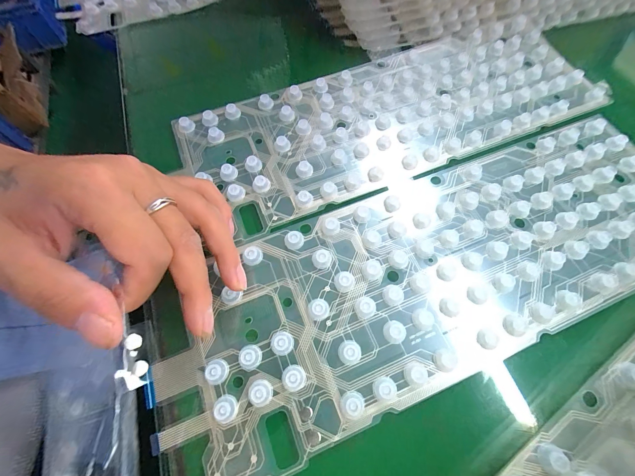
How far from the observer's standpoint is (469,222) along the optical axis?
0.601 feet

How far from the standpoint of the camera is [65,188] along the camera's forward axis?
10.5cm

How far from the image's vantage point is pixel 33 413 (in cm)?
18.5

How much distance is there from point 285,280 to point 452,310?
0.100m

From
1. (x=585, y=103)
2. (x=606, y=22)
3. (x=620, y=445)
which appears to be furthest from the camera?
(x=606, y=22)

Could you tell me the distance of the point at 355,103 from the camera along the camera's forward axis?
22.7 cm

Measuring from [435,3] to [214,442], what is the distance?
1.180 feet

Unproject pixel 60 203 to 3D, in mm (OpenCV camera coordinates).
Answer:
(-99, -13, 106)

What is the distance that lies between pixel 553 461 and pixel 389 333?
93 mm

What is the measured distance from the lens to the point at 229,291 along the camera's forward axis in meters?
0.162

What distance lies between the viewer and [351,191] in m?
0.194

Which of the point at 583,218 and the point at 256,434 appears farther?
the point at 583,218

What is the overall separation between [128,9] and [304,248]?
32.1 centimetres

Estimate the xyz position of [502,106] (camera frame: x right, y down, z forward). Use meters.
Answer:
(0.151, -0.107, 0.224)

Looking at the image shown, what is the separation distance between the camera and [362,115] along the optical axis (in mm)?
221

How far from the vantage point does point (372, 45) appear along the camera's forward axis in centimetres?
24.8

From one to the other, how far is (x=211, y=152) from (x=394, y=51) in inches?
7.26

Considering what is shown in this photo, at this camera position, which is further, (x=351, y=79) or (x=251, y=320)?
(x=351, y=79)

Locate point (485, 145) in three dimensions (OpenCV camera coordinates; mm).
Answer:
(128, -70, 210)

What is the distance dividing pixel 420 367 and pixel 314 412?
0.061 metres

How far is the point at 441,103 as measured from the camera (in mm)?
225

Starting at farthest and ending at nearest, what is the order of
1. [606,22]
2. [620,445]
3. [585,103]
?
[606,22]
[585,103]
[620,445]

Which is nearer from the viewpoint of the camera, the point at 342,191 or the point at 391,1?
the point at 342,191
